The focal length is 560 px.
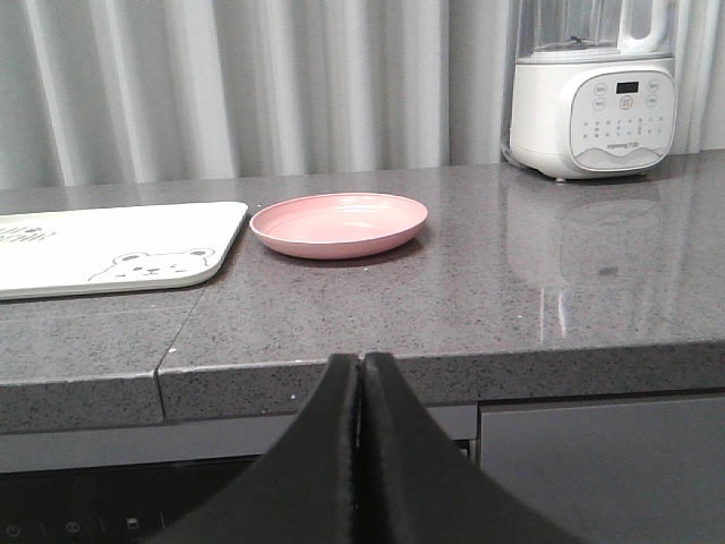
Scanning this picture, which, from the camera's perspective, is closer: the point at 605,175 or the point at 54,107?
the point at 605,175

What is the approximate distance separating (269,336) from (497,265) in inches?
9.12

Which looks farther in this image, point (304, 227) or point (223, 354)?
point (304, 227)

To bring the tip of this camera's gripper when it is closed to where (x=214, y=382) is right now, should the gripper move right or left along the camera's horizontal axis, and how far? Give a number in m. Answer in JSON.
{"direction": "left", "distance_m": 0.101}

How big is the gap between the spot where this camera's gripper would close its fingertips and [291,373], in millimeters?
276

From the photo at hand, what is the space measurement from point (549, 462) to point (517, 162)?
598 millimetres

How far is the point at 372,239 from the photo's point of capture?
0.535 metres

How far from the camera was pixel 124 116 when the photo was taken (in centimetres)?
96.5

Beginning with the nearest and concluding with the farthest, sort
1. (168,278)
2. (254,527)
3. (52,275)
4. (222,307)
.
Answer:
(254,527) < (222,307) < (168,278) < (52,275)

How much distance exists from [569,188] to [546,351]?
0.456 metres

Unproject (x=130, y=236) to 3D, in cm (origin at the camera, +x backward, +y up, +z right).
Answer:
(-65.9, 2.3, -26.9)

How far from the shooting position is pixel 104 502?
17.28 inches

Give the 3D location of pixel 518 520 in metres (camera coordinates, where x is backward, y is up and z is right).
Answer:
(-0.064, -0.030, 0.017)

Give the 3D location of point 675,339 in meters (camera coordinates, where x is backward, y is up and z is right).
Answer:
(-0.389, -0.057, 0.214)

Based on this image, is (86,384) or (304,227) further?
(304,227)

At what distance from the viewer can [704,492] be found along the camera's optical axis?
444mm

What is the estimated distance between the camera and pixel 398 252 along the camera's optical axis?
0.577 metres

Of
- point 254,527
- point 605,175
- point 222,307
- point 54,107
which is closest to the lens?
point 254,527

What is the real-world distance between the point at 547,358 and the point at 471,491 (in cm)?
34.0

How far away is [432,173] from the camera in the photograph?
0.934 metres

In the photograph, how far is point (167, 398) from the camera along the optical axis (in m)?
0.391

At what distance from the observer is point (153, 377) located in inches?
15.10

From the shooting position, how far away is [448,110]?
99.3 cm

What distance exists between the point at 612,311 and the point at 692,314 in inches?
2.18

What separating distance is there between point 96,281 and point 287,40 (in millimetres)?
564

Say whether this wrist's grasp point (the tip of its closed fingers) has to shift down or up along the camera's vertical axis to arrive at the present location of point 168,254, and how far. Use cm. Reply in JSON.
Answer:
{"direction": "up", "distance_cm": 3.1}

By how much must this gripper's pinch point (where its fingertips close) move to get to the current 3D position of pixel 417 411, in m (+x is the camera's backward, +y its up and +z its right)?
(0.028, 0.004, 0.009)
